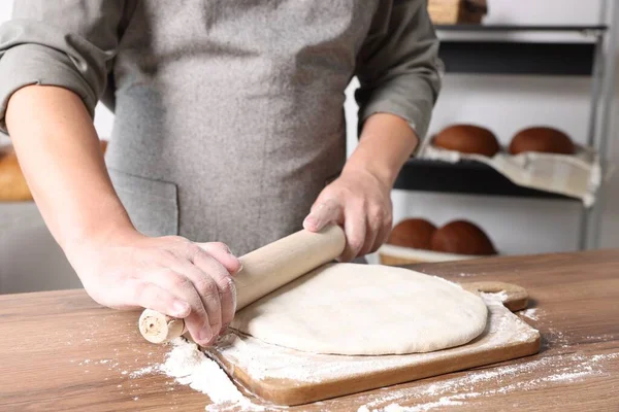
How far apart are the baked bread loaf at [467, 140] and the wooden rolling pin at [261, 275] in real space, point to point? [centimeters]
155 cm
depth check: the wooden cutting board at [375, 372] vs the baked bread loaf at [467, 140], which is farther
The baked bread loaf
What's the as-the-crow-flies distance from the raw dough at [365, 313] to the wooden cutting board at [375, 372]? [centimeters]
12 cm
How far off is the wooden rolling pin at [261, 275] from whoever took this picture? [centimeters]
119 cm
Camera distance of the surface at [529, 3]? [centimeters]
295 cm
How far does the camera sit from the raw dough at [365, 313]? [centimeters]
118 cm
